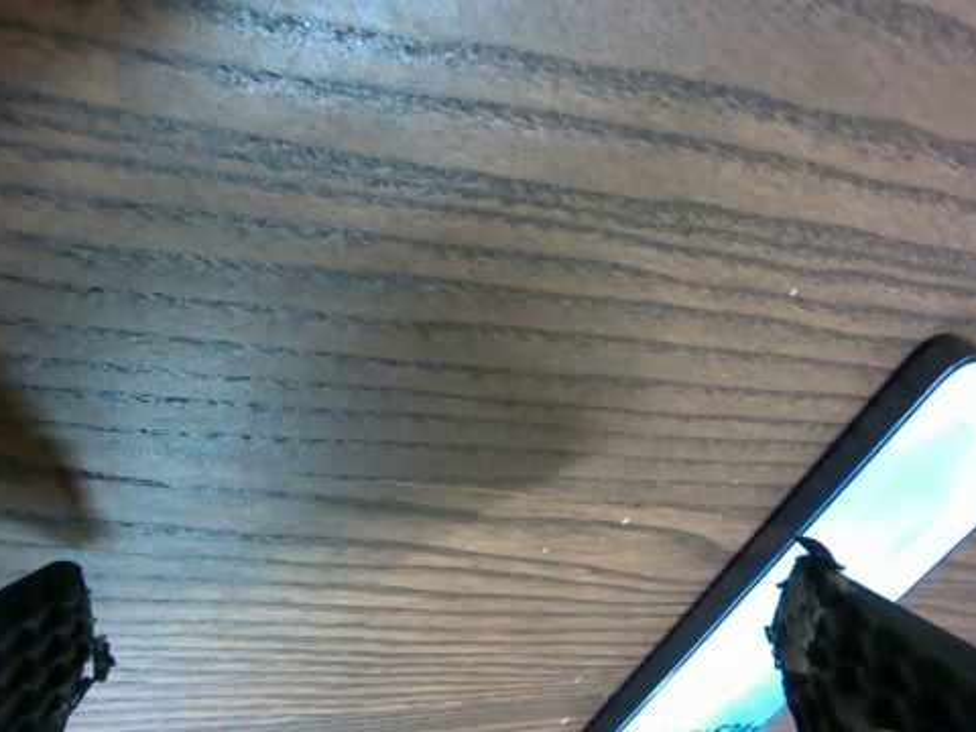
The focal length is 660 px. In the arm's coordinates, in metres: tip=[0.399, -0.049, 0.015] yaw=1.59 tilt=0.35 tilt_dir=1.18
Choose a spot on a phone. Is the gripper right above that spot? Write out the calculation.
Phone: at (952, 438)
Where the gripper would land: (365, 485)
Offset right in the picture ~ 0.142 m
Offset up in the picture ~ -0.018 m (measured parallel to the ground, though from here the point appears above the landing spot)
Picture right, in the arm's axes = (cos(yaw), sin(yaw)) = (cos(1.59), sin(1.59)) = (-0.019, 1.000)
Picture up, in the arm's axes = (-sin(yaw), cos(yaw)) = (-1.000, -0.019)
Move = offset right * picture right + offset up * picture up = 0.142 * (-0.019, 1.000) + (-0.018) * (-1.000, -0.019) = (0.015, 0.142) m
Goal = tip + move = (0.399, -0.049) + (0.015, 0.142) = (0.414, 0.093) m
Length of the move = sqrt(0.015**2 + 0.142**2) = 0.143 m
Lined up (within 0.02 m)? 0.143 >= 0.02, so no
